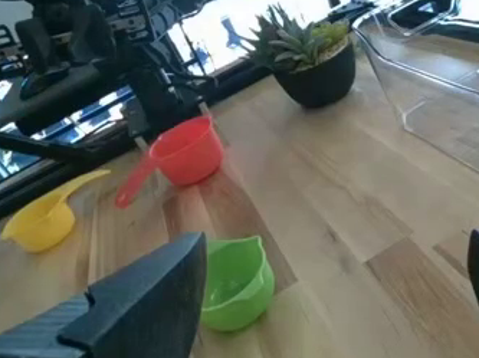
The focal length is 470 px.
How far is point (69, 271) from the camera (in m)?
0.482
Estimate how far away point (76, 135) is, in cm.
74.3
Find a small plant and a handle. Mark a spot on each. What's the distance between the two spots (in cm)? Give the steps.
Small plant: pixel (291, 46), depth ≈ 52.6 cm
Handle: pixel (127, 199), depth ≈ 56.3 cm
Offset across the image ≈ 26.4 cm
Depth offset = 56.3 - 52.6 = 3.7 cm
Straight-line distance = √(offset across the image² + depth offset²) = √(26.4² + 3.7²) = 26.7 cm
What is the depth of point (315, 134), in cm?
51.7
